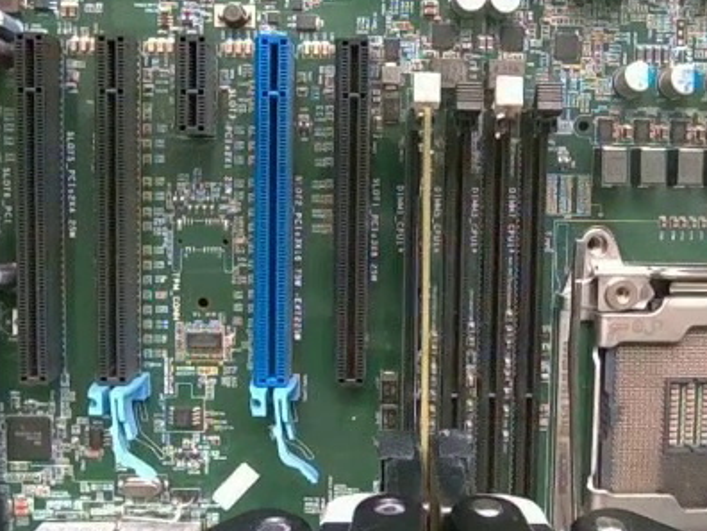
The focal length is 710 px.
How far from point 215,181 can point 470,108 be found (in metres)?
0.071

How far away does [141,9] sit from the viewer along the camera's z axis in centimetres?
18.4

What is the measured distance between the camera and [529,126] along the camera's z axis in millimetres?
183

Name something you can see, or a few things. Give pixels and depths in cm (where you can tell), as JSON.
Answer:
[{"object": "ram", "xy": [425, 294]}, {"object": "empty processor socket", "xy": [695, 388], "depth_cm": 19.3}, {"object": "white latch", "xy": [429, 92], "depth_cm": 16.7}]

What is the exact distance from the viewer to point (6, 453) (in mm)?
200

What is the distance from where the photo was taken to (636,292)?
18.5 centimetres

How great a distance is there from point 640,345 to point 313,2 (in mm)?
129

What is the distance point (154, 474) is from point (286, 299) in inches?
2.18

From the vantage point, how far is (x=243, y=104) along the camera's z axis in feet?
0.614

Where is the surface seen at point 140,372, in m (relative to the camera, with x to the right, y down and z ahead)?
(-0.058, 0.029, 0.196)

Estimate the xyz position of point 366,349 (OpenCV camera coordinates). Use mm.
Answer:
(4, 23, 195)

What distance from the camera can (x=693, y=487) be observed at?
19.6 cm

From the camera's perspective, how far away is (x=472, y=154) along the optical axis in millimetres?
186

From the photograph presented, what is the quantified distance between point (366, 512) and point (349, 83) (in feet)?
0.359

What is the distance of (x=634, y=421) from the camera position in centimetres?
19.4
